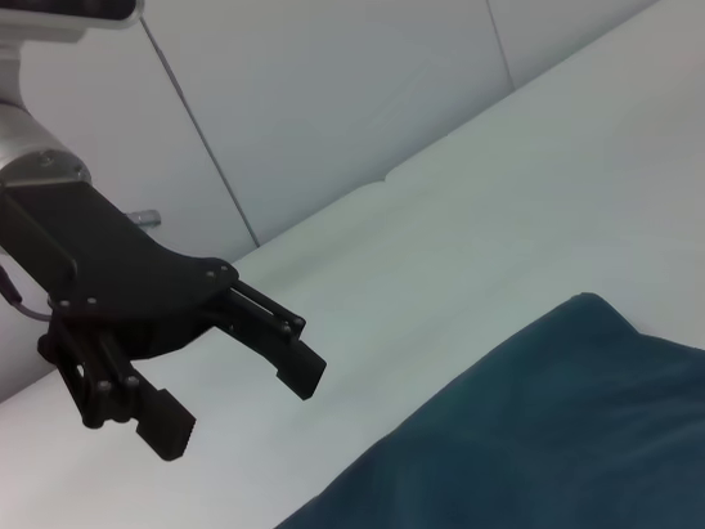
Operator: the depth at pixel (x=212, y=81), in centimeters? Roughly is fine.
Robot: 80 centimetres
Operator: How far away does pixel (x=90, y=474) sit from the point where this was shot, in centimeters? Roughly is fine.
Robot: 58 centimetres
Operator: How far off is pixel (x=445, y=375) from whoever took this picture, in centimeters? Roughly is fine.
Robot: 50 centimetres
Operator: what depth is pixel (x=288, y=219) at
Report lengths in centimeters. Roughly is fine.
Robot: 87 centimetres
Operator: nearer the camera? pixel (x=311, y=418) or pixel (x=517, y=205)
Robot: pixel (x=311, y=418)
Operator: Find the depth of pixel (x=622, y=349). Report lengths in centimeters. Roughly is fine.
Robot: 46 centimetres
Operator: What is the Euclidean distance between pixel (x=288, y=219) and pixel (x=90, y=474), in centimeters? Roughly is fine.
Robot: 38 centimetres
